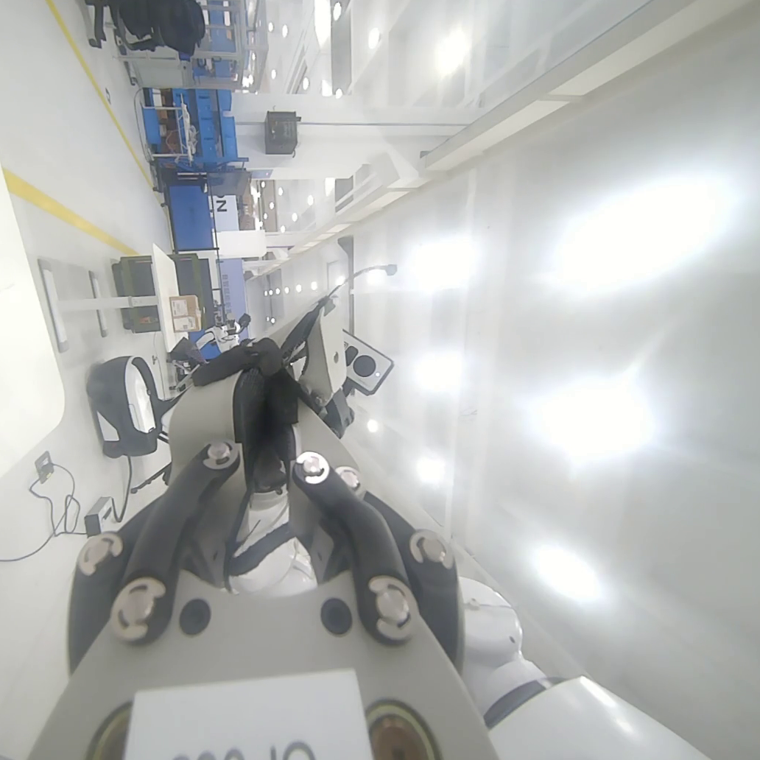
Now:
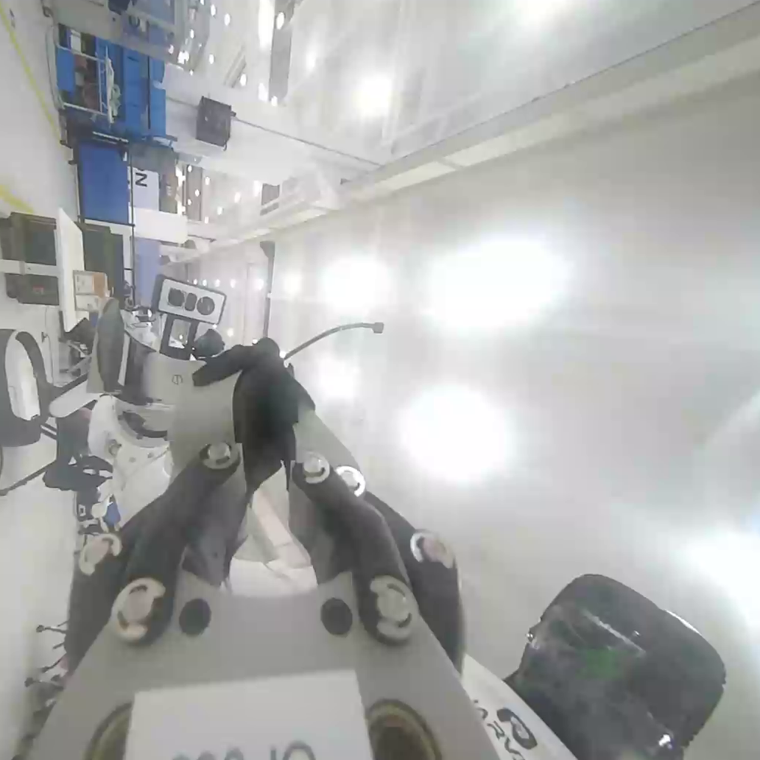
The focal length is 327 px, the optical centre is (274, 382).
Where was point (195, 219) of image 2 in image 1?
[272, 230]
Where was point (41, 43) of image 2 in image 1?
[131, 108]
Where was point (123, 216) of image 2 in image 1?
[208, 242]
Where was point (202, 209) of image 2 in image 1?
[277, 220]
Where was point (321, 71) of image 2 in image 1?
[386, 45]
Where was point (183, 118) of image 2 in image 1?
[252, 137]
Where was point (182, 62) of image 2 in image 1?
[247, 86]
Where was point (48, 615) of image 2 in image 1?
hidden
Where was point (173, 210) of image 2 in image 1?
[251, 227]
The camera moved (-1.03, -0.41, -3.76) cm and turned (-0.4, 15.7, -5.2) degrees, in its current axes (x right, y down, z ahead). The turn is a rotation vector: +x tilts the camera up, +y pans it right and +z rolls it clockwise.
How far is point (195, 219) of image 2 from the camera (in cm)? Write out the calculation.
Same point in image 1: (272, 230)
Lens distortion: small
With the camera's turn undone = (272, 230) rotated by (0.4, -15.7, 5.2) degrees = (195, 218)
Shift in y = 218 - 219 = -1 px, too small to triangulate
Estimated depth ≈ 729.6 cm
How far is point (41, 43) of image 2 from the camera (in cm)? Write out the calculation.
Same point in image 1: (131, 108)
Lens distortion: small
With the camera's turn undone = (131, 108) rotated by (0.4, -15.7, 5.2) degrees = (38, 38)
Shift in y = 38 - 43 = -5 px, too small to triangulate
Estimated depth ≈ 383.5 cm
